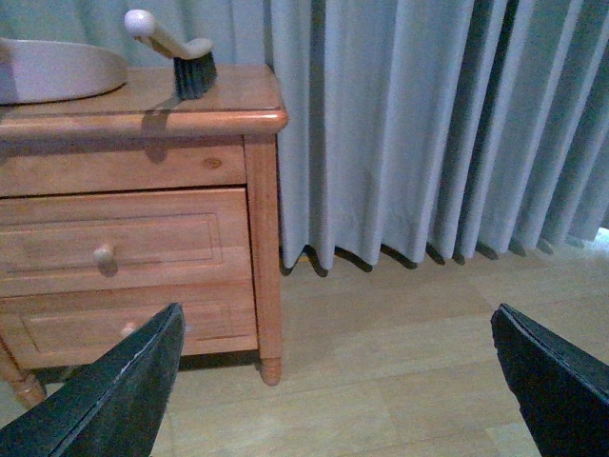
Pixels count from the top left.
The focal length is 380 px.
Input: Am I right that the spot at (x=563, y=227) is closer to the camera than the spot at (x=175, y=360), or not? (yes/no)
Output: no
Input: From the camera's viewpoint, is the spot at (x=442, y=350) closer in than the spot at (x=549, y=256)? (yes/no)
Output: yes
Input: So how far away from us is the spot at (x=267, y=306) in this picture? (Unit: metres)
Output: 0.570
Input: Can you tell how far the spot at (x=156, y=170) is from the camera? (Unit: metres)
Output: 0.444
